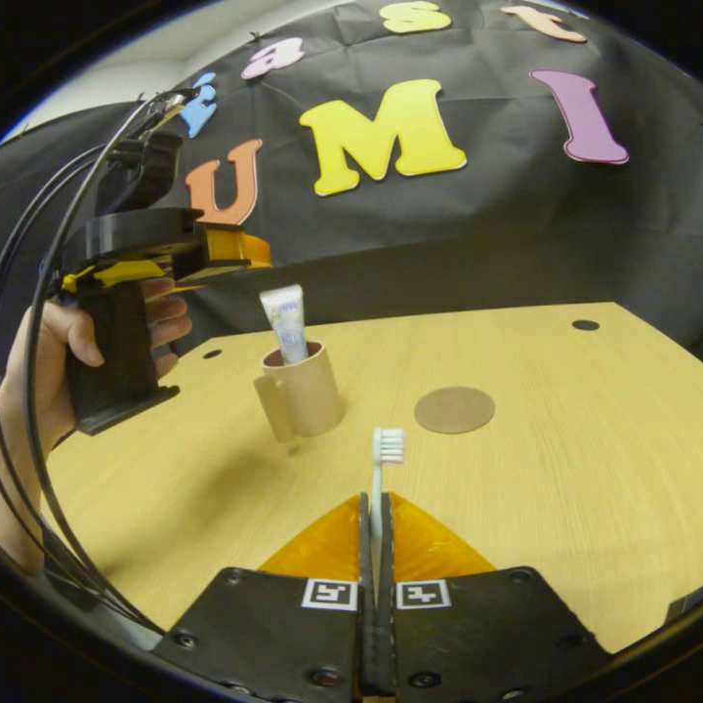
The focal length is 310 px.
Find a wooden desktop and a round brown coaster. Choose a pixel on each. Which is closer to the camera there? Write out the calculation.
Wooden desktop: pixel (585, 469), depth ~ 21.5 cm
Round brown coaster: pixel (454, 410), depth ~ 34.4 cm
Depths: 21.5 < 34.4
Answer: wooden desktop
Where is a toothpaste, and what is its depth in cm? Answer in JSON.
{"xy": [287, 324], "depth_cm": 31.0}
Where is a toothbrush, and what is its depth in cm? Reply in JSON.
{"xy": [380, 447], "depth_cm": 15.6}
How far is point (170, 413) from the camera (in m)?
0.47
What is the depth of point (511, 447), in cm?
26.8
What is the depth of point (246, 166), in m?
0.68
